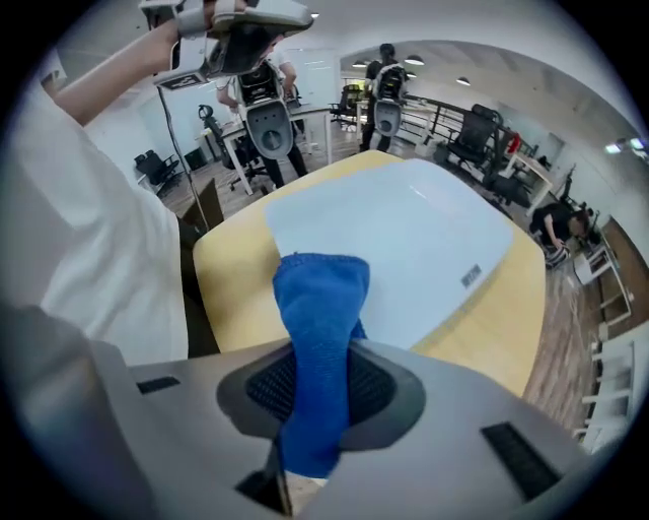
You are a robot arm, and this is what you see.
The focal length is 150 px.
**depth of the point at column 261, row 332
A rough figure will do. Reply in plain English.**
Close to 18 cm.

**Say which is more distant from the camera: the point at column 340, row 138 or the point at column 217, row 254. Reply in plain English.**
The point at column 340, row 138 is the more distant one.

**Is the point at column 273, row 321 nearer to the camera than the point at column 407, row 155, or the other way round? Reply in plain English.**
The point at column 273, row 321, I think.

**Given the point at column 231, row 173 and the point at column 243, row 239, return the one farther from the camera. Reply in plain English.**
The point at column 231, row 173 is the more distant one.

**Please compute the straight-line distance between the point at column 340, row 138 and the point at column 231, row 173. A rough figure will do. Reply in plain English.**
Around 227 cm, point to point.

